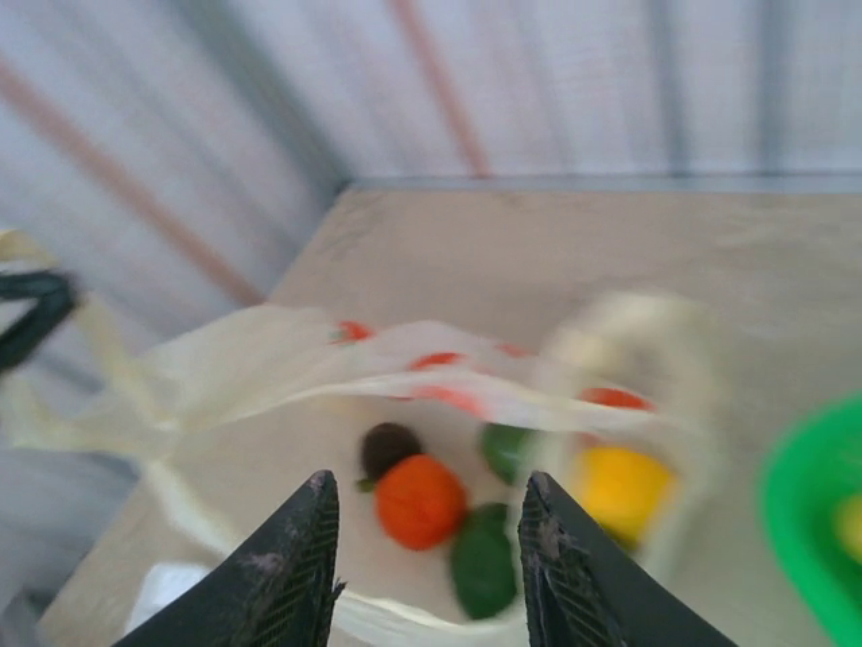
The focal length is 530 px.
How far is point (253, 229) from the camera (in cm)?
83.6
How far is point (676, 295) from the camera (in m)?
0.483
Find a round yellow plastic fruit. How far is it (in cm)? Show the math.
Pixel: (617, 484)
Endpoints: (578, 467), (656, 513)
Span in the image = √((656 − 578)² + (513 − 467)²) = 91 px
Real span ≈ 5.7 cm
Depth = focal length × real span ÷ span in the image = 530 × 5.7 ÷ 91 = 33.2 cm
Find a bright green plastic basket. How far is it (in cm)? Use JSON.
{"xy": [815, 471], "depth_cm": 28.6}
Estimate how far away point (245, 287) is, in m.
0.841
